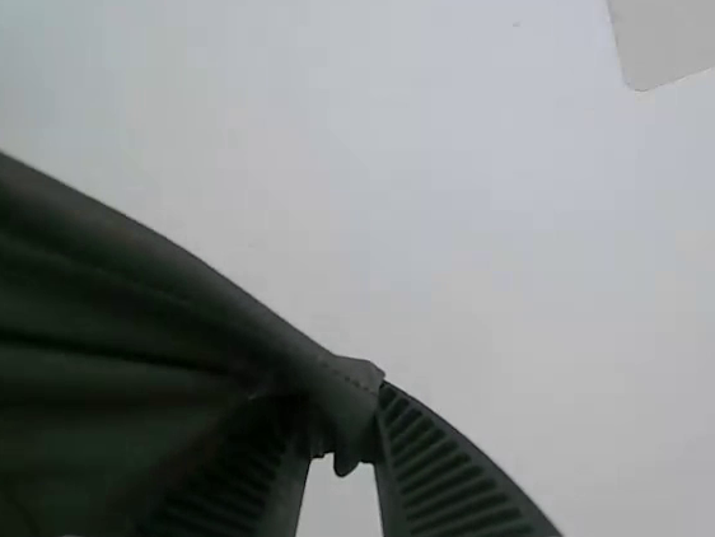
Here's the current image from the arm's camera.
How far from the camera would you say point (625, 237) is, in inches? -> Its depth is about 10.1 in.
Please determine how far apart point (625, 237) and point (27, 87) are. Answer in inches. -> Straight line: 10.7 in.
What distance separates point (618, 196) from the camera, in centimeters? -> Depth: 25.1 cm.
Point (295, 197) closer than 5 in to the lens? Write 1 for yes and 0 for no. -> 0
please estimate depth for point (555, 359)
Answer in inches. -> It's about 11.1 in away.
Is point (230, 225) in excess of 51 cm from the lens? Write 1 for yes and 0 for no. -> 0
